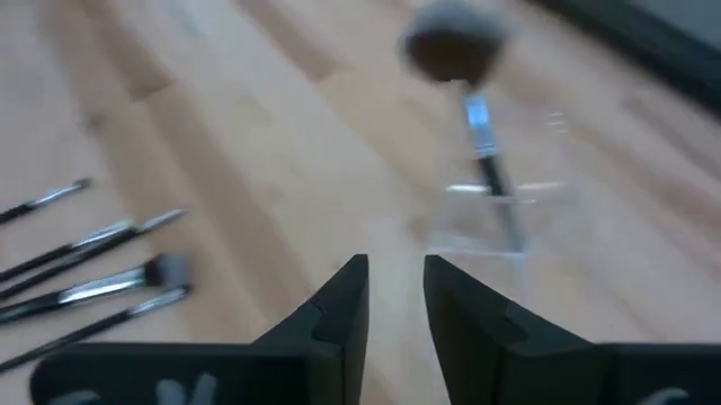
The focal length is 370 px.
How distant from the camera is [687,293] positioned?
0.735 feet

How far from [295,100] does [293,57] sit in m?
0.053

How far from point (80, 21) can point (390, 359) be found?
454 millimetres

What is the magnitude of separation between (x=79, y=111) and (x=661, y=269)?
18.55 inches

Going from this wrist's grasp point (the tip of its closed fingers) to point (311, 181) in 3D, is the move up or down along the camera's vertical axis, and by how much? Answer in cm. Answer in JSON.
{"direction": "up", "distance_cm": 3.5}

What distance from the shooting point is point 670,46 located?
0.962 ft

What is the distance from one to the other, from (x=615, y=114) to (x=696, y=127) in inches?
2.27

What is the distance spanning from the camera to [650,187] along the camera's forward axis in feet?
0.844

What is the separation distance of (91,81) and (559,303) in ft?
1.418

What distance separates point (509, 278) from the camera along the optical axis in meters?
0.234

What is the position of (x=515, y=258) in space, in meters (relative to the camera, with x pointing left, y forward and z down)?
(-0.101, 0.240, 0.036)

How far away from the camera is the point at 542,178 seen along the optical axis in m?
0.266

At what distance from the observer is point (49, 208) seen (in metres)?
0.279

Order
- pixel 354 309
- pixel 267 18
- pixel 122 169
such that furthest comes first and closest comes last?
pixel 267 18
pixel 122 169
pixel 354 309

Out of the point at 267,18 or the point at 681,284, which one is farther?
the point at 267,18

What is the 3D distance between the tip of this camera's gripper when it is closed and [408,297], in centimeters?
13.2

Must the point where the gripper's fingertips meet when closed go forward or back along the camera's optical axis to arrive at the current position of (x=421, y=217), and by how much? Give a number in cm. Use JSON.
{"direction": "forward", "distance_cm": 14.8}

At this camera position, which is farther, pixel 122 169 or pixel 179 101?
pixel 179 101

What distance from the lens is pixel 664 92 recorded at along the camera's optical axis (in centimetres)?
29.3

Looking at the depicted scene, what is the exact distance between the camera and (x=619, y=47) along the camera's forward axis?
0.308 meters

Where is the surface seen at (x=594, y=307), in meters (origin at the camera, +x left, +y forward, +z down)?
(-0.143, 0.223, 0.064)

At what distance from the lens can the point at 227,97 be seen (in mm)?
320

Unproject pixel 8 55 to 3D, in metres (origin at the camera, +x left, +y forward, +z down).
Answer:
(0.353, 0.361, -0.148)

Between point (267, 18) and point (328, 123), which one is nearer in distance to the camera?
point (328, 123)

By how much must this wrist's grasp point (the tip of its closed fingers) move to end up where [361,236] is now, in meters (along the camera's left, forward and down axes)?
(0.012, 0.144, 0.004)

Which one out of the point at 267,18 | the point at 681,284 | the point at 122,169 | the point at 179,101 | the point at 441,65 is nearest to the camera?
the point at 441,65

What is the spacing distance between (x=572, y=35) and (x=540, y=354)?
368mm
